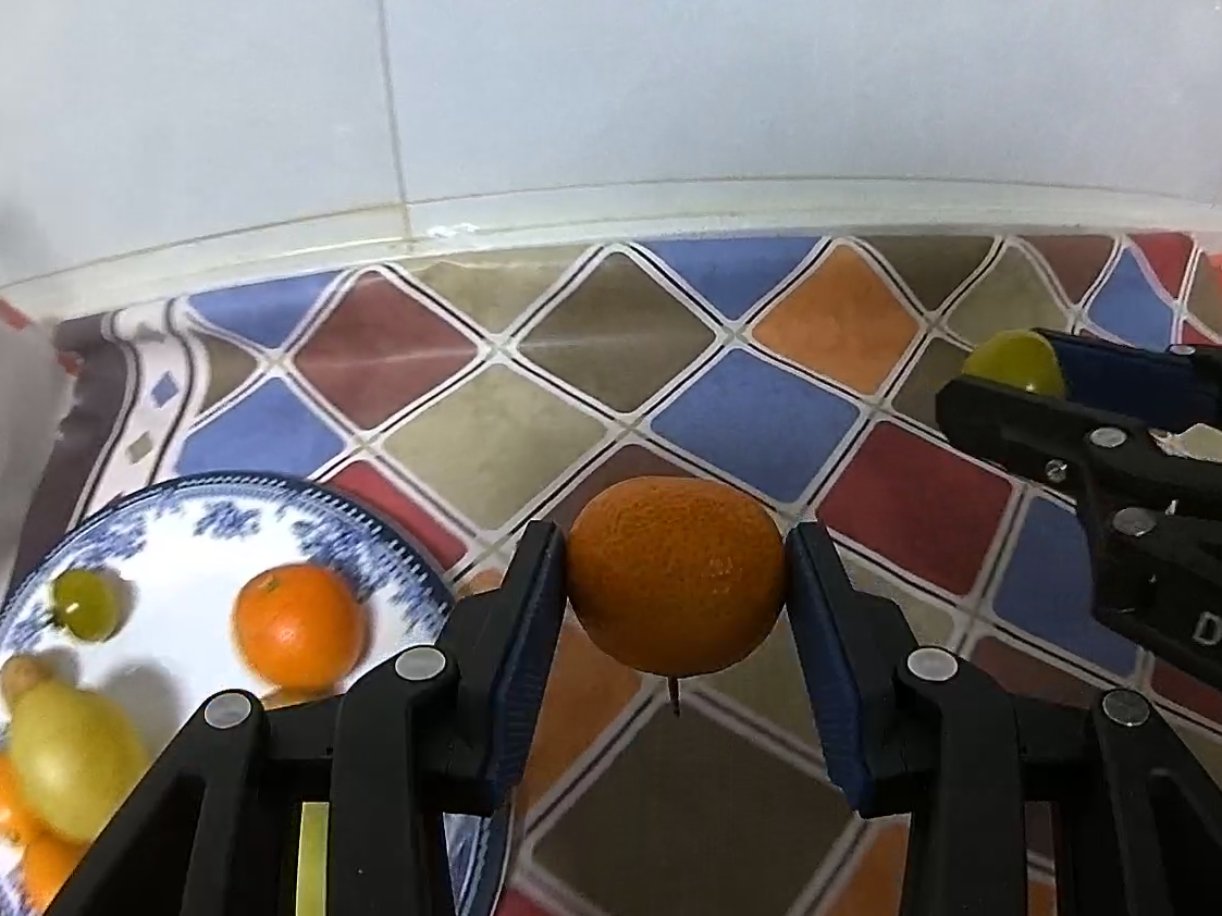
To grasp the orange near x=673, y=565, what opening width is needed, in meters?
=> 0.036 meters
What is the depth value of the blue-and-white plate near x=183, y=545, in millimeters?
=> 188 millimeters
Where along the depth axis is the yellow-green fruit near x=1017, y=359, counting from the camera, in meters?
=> 0.147 meters
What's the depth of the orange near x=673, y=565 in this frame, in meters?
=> 0.101 meters
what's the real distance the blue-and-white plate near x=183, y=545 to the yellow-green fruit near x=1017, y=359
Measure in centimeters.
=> 27.2 centimeters
